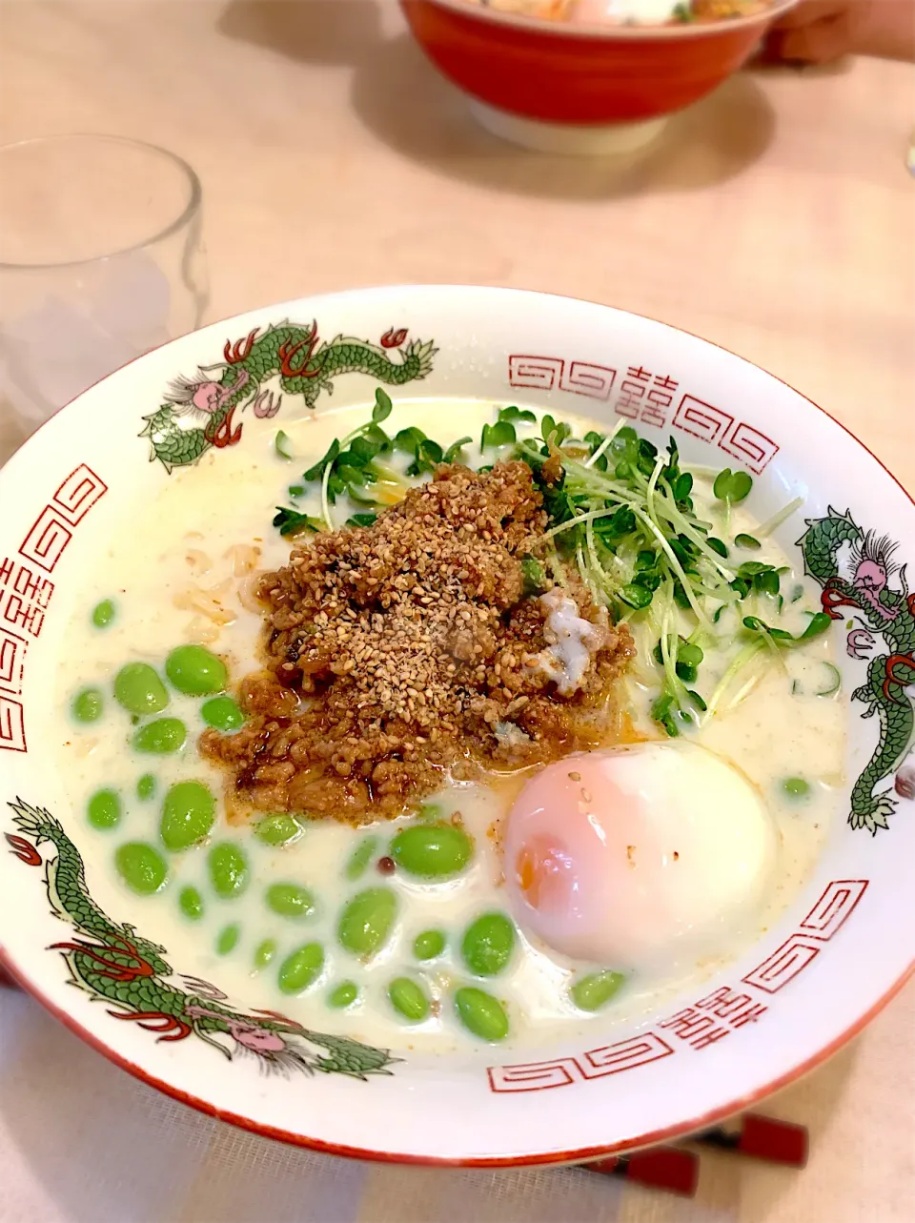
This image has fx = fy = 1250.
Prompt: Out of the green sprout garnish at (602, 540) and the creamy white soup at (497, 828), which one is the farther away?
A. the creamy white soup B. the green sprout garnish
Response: B

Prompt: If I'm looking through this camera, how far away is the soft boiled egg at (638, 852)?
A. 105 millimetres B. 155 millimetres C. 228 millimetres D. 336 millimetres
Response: C

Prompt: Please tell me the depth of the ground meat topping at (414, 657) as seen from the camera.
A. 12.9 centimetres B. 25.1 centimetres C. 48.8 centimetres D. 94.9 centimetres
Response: B

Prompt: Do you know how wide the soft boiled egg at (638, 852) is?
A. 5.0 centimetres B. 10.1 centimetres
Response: A

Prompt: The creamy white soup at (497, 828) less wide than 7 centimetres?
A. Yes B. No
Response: B

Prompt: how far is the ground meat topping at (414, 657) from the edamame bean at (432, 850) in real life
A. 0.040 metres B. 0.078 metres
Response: A

